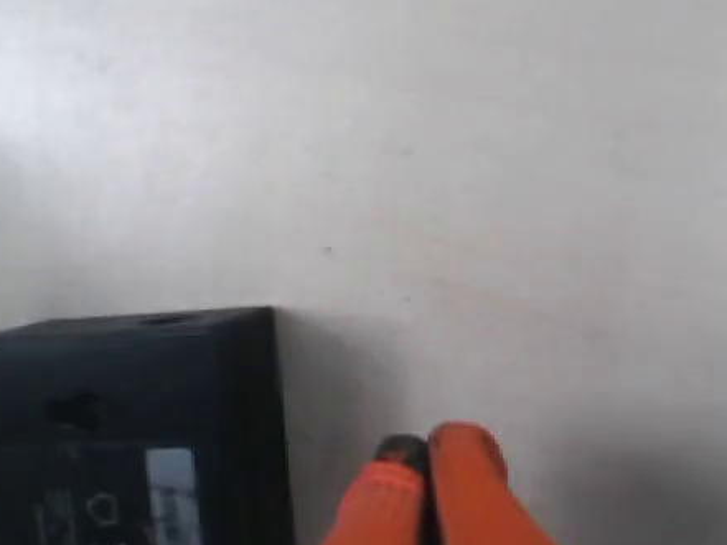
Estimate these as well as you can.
distance from camera to the spot at (x=658, y=209): 0.14 meters
depth to the spot at (x=709, y=0): 0.13 meters
camera proximity the spot at (x=698, y=453) vs the spot at (x=14, y=201): the spot at (x=698, y=453)
which nearer the spot at (x=84, y=104) or the spot at (x=477, y=28): the spot at (x=477, y=28)
depth at the spot at (x=48, y=12): 0.18 meters
the spot at (x=698, y=453)–the spot at (x=658, y=209) distance: 0.04 meters
straight-line distance the spot at (x=48, y=12) to the spot at (x=477, y=28): 0.09 meters
3D distance between the spot at (x=14, y=201) and the spot at (x=709, y=0): 0.15 meters
